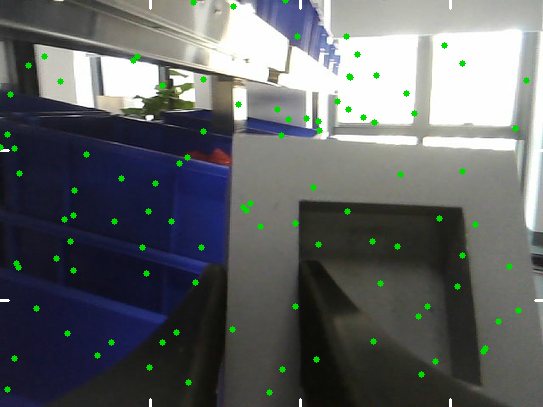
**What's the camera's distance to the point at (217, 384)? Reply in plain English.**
It's about 10.2 cm away.

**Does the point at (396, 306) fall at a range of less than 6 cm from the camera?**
No.

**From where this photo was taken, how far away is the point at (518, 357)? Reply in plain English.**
About 12.5 cm.

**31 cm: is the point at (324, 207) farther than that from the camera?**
No.

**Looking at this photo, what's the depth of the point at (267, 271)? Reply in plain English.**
Its depth is about 11.4 cm.

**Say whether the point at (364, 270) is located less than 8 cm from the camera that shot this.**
No.

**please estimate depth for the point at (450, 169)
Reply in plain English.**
It's about 14.0 cm away.

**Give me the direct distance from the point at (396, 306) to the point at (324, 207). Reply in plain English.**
Somewhere around 3.9 cm.

